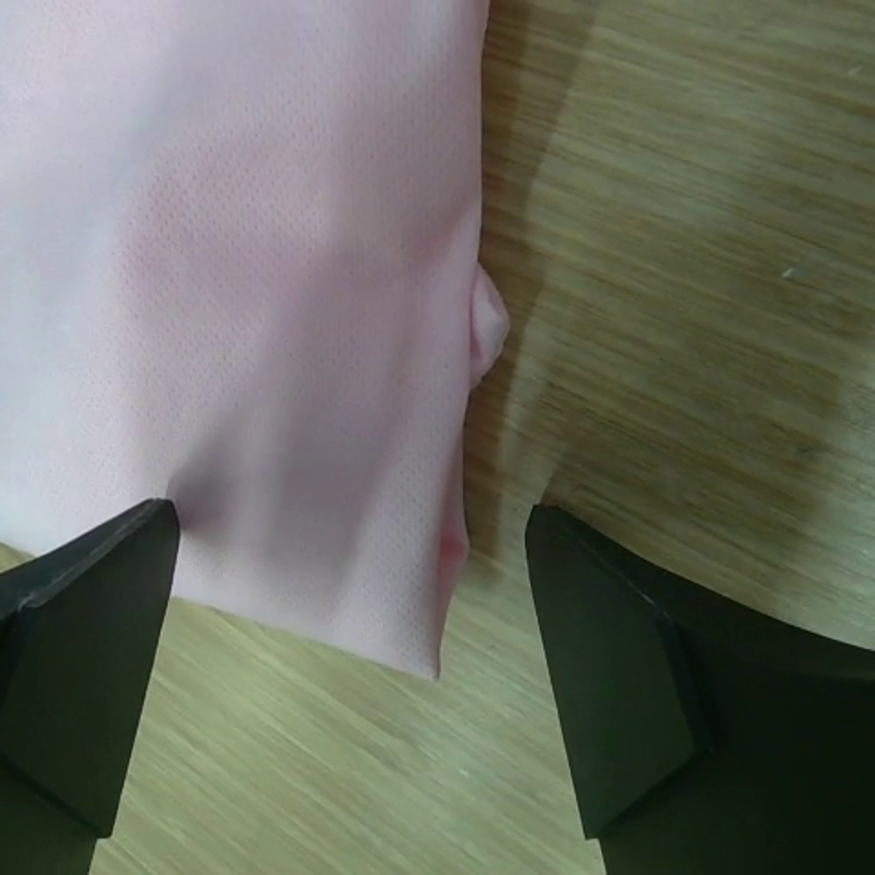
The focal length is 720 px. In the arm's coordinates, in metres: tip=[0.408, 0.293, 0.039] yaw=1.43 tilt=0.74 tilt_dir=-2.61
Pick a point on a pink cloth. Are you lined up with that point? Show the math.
Pink cloth: pixel (121, 254)
Going straight down, the gripper lands at: (346, 522)
Gap right in the picture ~ -0.042 m
Gap up in the picture ~ 0.054 m
Picture right, in the arm's axes = (cos(yaw), sin(yaw)) = (cos(1.43), sin(1.43)) = (0.140, 0.990)
Picture up, in the arm's axes = (-sin(yaw), cos(yaw)) = (-0.990, 0.140)
Move = gap right * picture right + gap up * picture up = -0.042 * (0.140, 0.990) + 0.054 * (-0.990, 0.140) = (-0.059, -0.034) m
Goal = tip + move = (0.408, 0.293) + (-0.059, -0.034) = (0.349, 0.259) m
Distance to move = sqrt((-0.059)**2 + (-0.034)**2) = 0.068 m
Lined up (within 0.02 m)? 0.068 >= 0.02, so no
